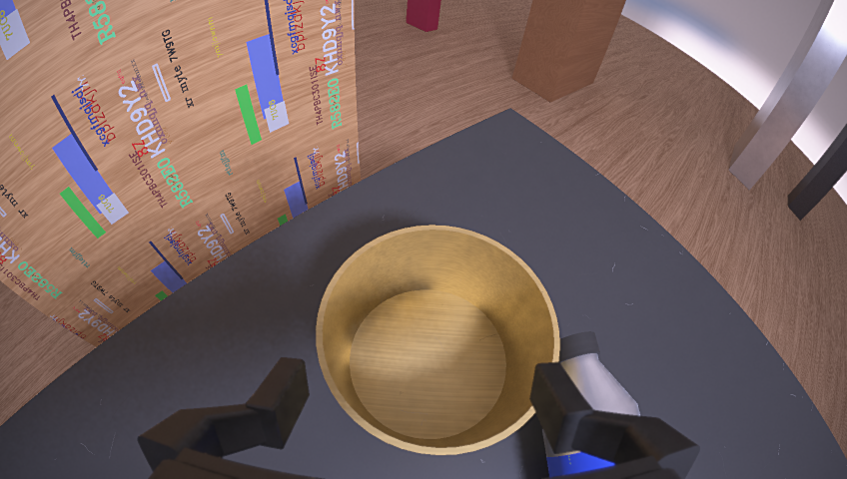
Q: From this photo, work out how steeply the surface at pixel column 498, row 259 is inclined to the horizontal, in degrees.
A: 89 deg
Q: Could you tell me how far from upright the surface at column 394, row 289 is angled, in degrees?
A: 12 deg
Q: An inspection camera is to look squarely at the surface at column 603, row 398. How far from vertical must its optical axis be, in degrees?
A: 28 deg
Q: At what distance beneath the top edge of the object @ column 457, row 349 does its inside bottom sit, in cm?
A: 5.9 cm
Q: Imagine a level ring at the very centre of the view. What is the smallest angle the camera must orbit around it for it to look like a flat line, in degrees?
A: 55 deg
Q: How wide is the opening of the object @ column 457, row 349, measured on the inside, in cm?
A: 10.9 cm
